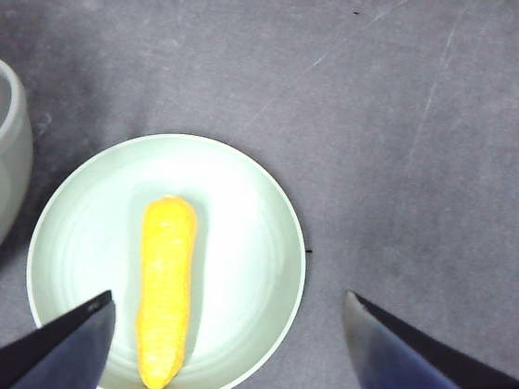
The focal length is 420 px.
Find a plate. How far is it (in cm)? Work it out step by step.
Location: (251, 268)
Edge pixels: (77, 169), (260, 365)
Apparent size = √((260 − 77)² + (365 − 169)²) = 268 px
True size ≈ 19.7 cm
Depth = focal length × true size ÷ apparent size = 420 × 19.7 ÷ 268 = 30.9 cm
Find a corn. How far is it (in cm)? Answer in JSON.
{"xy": [165, 290], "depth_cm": 28.4}
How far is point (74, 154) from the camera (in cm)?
34.9
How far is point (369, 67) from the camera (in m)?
0.388
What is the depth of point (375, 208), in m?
0.347
